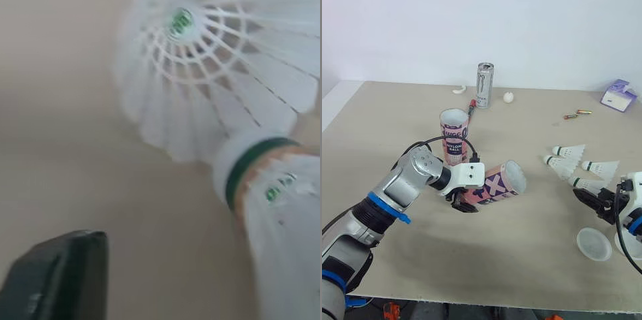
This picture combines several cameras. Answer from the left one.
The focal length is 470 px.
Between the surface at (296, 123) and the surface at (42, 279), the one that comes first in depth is the surface at (42, 279).
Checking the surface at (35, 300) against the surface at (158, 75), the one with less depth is the surface at (35, 300).
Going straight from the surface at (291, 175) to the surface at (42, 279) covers 7.3 cm.
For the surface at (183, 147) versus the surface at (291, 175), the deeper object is the surface at (183, 147).
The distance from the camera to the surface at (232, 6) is 16.3 cm.
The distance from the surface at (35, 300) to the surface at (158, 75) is 11.4 cm.
